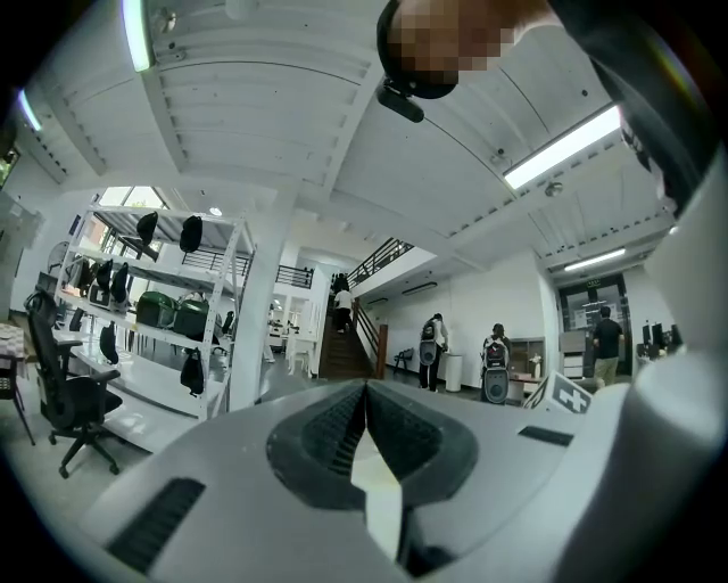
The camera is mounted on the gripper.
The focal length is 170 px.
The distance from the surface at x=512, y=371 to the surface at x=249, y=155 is 4.68 m.
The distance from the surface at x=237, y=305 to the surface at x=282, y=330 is 5.01 m.
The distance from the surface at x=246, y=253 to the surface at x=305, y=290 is 5.51 m.
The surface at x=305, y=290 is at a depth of 6.85 m.
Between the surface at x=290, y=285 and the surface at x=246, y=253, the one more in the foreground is the surface at x=246, y=253.
